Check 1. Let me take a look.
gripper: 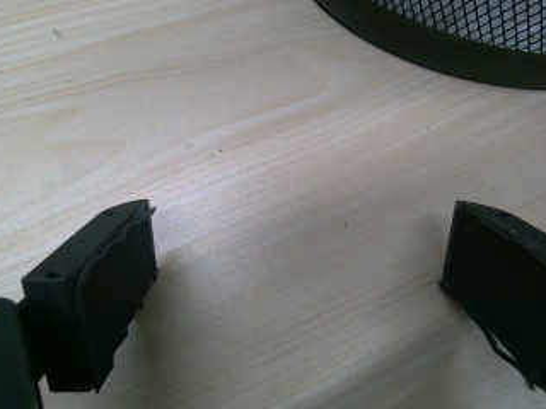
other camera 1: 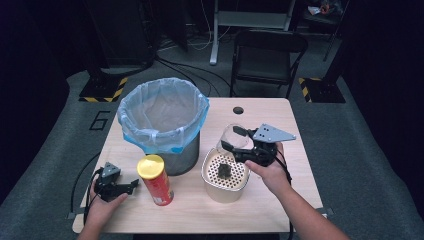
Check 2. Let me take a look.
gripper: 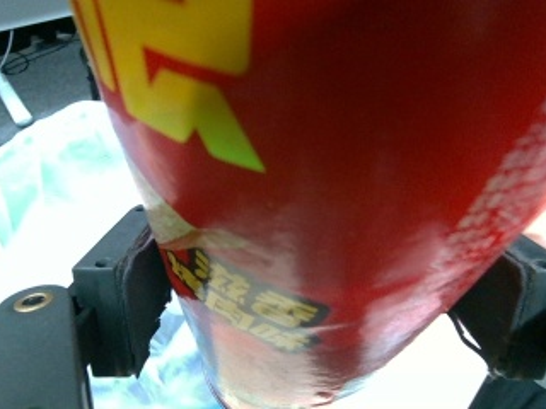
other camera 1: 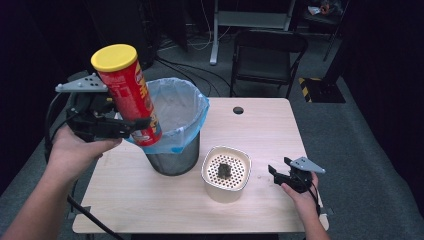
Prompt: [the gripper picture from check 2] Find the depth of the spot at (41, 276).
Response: Approx. 30.8cm

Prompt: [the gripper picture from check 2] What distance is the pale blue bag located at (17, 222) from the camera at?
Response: Approx. 28.0cm

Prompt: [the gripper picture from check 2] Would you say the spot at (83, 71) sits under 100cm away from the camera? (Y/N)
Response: N

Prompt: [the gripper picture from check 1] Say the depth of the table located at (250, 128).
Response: Approx. 12.8cm

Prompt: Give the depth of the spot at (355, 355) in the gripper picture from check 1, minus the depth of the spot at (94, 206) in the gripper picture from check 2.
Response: -25.6cm

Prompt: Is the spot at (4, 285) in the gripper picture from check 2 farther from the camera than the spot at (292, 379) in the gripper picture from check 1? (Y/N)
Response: Y

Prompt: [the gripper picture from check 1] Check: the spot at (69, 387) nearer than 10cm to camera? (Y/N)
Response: Y

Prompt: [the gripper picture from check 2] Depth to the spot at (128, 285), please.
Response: Approx. 7.3cm

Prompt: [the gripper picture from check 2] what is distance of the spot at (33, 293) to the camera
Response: Approx. 6.8cm

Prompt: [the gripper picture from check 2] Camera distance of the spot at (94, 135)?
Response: Approx. 30.8cm

